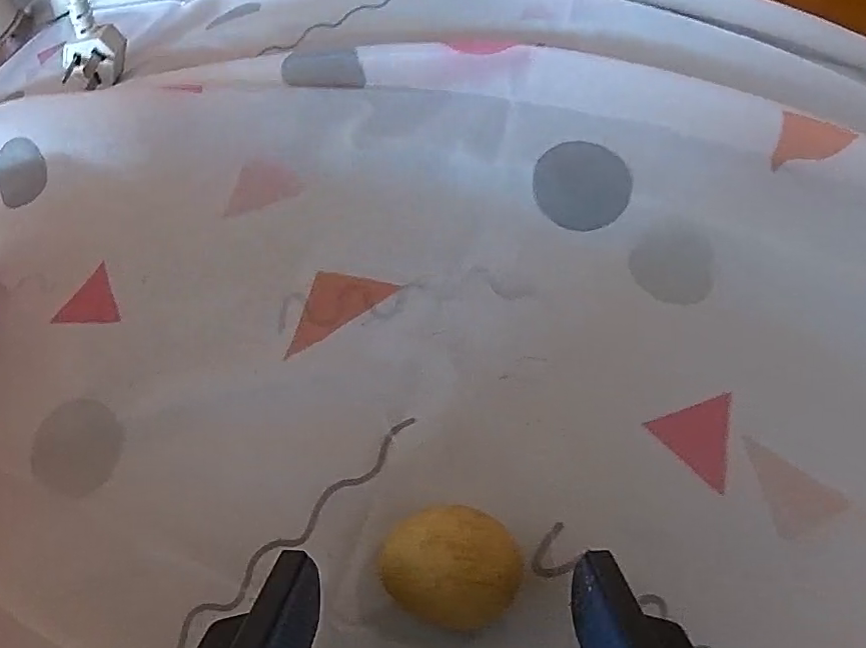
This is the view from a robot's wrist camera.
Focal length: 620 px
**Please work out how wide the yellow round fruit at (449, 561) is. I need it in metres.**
0.028 m.

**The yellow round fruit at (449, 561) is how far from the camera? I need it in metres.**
0.119 m.

